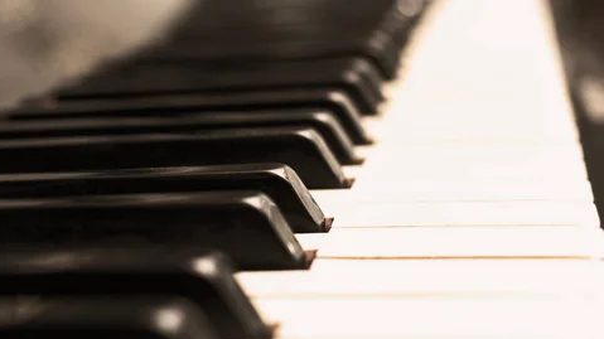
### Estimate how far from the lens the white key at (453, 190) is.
13.1 inches

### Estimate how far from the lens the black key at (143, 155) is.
13.6 inches

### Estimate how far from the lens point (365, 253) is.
11.8 inches

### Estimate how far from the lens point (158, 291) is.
10.5 inches

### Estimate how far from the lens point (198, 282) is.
10.4 inches

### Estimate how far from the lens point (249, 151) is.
13.6 inches

